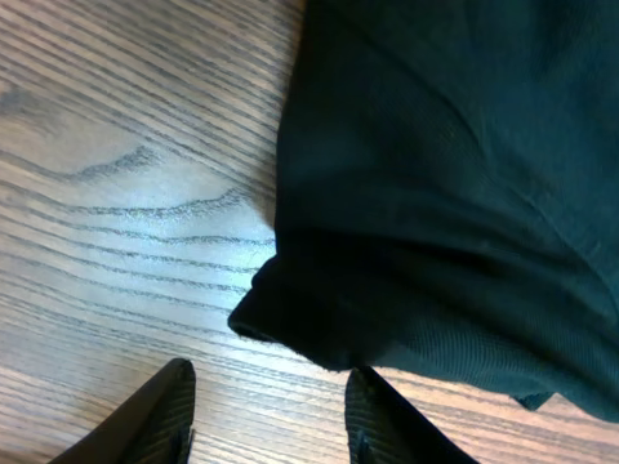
Input: Check if the spot at (148, 284) is closer to camera than the spot at (480, 435). (yes/no)
Output: Yes
Input: Next, the distance between the spot at (480, 85) and the spot at (148, 284).
Output: The 3D distance between the spot at (480, 85) and the spot at (148, 284) comes to 12.4 cm.
Input: Distance of the spot at (480, 85) from the lens?
Output: The range from the camera to the spot at (480, 85) is 11.8 cm.
